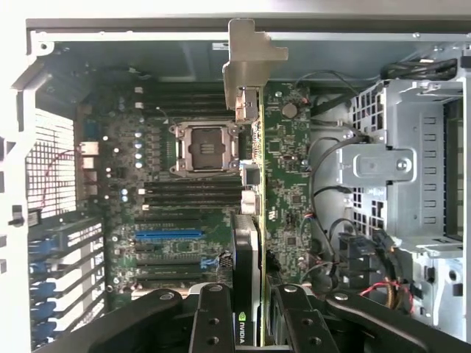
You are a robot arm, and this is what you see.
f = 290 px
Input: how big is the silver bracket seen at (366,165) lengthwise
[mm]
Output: 86 mm.
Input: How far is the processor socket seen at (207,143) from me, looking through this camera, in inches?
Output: 15.6 in.
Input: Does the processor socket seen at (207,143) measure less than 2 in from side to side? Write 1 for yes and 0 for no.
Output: 0
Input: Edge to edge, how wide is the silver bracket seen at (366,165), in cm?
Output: 4.7 cm.
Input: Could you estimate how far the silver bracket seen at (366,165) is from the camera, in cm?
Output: 32.5 cm.
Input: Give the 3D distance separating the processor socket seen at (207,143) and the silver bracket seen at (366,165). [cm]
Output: 20.2 cm.
